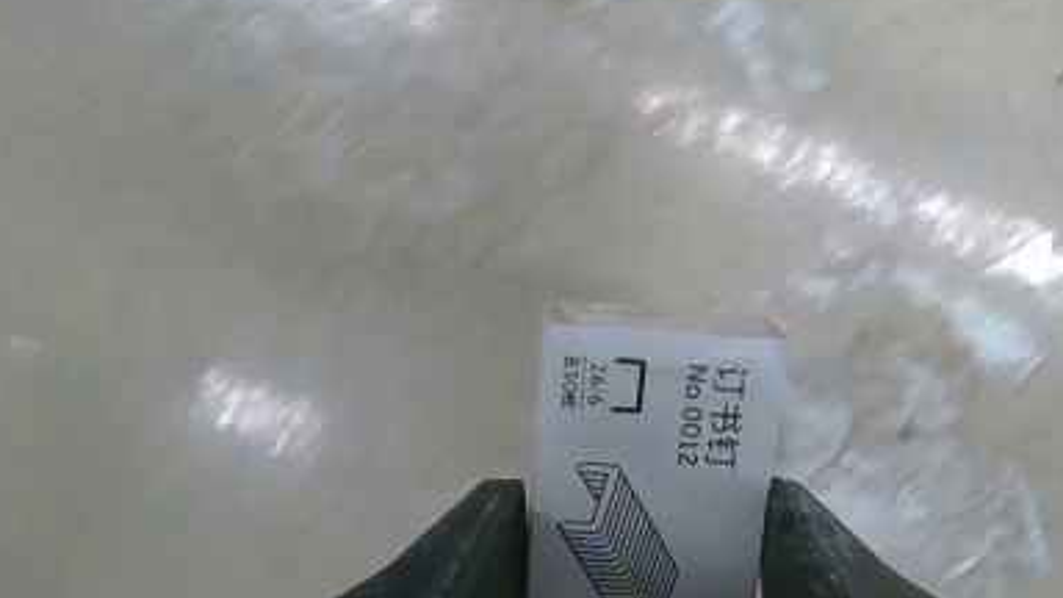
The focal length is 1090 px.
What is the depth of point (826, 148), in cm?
20.4
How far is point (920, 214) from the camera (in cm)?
20.7
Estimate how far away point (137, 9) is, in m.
0.195
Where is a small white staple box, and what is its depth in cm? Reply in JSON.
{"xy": [660, 413], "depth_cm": 13.1}
